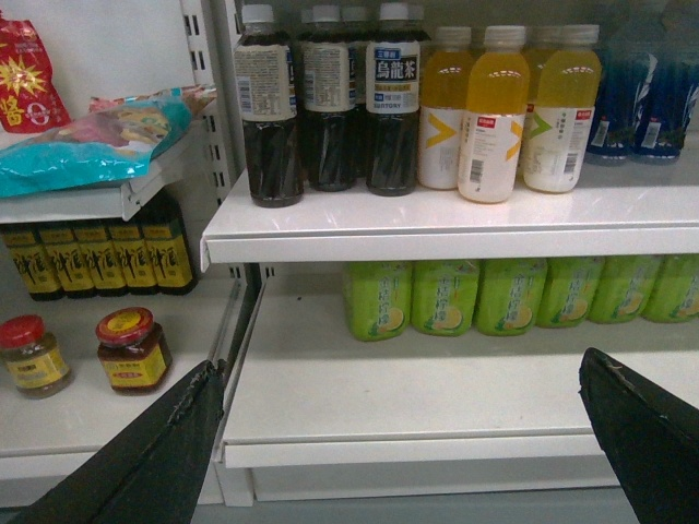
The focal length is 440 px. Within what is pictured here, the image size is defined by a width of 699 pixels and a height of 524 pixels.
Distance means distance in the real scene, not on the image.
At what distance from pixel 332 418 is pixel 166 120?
0.432 metres

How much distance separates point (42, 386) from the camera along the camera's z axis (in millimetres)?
612

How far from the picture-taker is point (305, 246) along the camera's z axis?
470mm

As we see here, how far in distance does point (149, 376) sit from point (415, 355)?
0.383m

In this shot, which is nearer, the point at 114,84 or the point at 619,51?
the point at 619,51

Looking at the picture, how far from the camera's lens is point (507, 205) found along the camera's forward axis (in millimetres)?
520

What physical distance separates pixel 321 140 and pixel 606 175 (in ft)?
1.319

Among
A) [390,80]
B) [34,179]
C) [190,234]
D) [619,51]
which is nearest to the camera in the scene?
[34,179]

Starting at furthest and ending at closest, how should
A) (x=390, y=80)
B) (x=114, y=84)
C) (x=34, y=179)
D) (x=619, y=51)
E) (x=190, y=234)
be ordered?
(x=190, y=234)
(x=114, y=84)
(x=619, y=51)
(x=390, y=80)
(x=34, y=179)

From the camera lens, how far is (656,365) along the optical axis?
65.5cm

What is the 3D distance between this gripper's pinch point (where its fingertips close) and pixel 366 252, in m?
0.376

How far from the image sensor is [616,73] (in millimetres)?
602

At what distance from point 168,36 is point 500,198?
56.3 cm

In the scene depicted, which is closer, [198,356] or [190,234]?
[198,356]

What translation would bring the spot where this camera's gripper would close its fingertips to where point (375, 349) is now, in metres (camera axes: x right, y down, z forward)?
(0.020, 0.101, 0.592)

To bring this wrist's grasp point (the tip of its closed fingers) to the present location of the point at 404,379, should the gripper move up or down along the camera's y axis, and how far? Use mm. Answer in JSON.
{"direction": "down", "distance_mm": 135}

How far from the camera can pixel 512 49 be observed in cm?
45.3

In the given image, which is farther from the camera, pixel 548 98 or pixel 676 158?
pixel 676 158

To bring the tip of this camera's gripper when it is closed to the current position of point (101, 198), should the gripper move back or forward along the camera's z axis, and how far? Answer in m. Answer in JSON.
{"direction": "forward", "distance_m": 0.323}

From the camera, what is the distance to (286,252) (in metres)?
0.474

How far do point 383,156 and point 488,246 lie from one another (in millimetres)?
165

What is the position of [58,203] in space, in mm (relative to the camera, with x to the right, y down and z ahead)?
(-288, -65, 424)

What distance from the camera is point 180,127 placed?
0.588 meters

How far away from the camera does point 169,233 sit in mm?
774

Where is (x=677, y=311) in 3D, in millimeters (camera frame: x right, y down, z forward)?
(529, 67, 718)

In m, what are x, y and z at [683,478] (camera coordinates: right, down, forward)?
(0.055, 0.035, 0.073)

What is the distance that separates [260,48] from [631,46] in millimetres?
494
